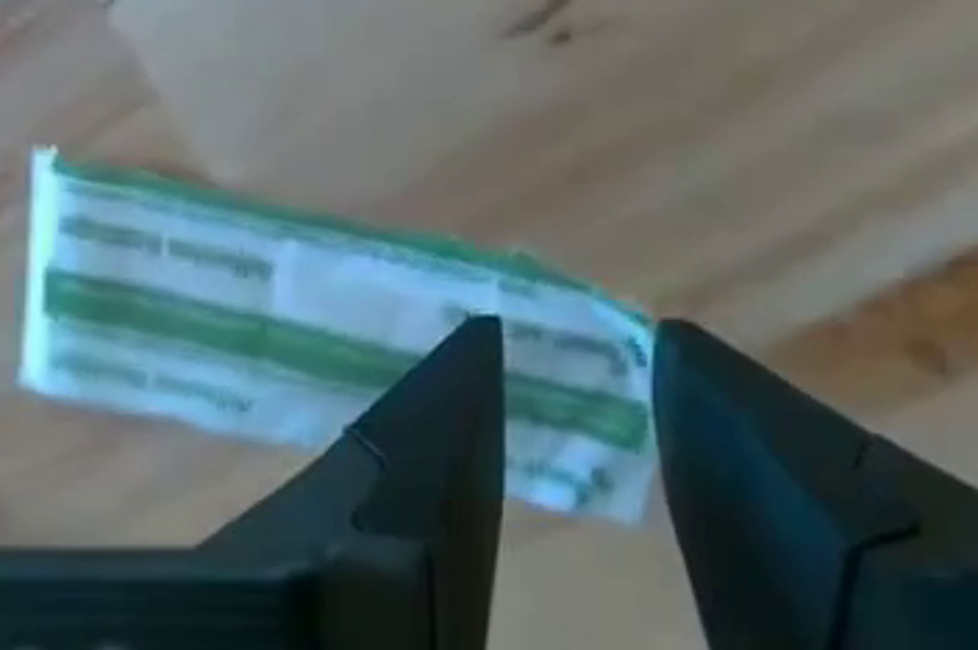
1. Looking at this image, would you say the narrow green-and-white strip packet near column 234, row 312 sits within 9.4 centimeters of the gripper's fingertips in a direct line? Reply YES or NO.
YES
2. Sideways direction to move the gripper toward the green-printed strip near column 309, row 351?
left
